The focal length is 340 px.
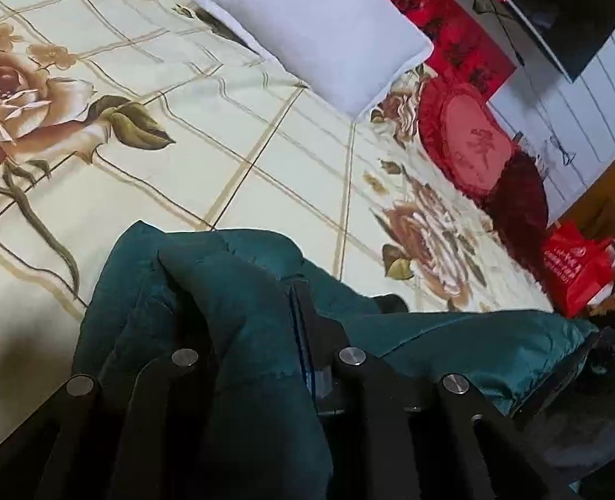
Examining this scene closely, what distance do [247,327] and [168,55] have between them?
0.353 m

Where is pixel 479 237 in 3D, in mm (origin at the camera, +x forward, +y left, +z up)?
(639, -353, 17)

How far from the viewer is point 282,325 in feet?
0.306

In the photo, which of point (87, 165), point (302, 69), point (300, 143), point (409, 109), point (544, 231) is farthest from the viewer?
point (544, 231)

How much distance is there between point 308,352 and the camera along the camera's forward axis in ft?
0.281

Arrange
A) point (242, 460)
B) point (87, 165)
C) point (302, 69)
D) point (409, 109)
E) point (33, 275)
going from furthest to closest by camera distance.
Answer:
point (409, 109)
point (302, 69)
point (87, 165)
point (33, 275)
point (242, 460)

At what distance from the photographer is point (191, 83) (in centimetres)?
29.7

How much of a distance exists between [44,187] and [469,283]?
497 millimetres

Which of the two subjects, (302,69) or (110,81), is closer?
(110,81)

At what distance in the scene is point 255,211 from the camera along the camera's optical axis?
0.257 meters

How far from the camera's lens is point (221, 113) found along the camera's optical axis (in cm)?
31.2

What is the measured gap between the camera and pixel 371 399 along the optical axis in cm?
7.0

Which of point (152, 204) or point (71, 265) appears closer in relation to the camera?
point (71, 265)

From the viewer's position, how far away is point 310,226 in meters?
0.292

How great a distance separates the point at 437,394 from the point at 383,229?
0.310m

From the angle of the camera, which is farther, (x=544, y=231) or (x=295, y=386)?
(x=544, y=231)

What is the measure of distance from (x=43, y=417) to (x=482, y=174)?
109.7cm

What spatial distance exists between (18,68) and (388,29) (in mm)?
667

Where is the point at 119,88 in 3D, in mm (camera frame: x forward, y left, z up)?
(236, 158, 136)

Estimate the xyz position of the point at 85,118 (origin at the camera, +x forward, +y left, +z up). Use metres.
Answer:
(0.198, 0.160, 0.094)

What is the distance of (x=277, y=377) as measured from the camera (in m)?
0.077

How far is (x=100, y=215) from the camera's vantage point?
16.8cm

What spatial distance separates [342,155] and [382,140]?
0.198 metres
